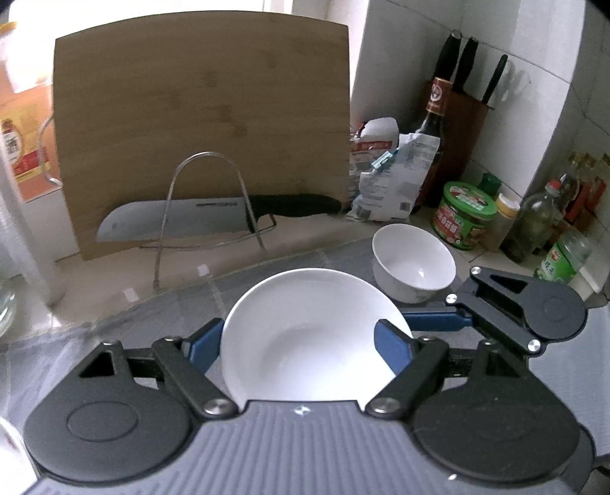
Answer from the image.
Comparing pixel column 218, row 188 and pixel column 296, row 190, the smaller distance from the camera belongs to pixel column 218, row 188.
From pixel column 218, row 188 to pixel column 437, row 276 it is 28.6 cm.
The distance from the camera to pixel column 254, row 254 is 36.7 cm.
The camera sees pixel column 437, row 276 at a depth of 33.4 cm.
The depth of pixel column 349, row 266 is 37.2 cm.
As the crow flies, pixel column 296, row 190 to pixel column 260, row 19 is 22.1 cm.
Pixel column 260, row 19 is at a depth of 23.5 cm.
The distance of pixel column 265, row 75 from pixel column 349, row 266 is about 26.1 cm.
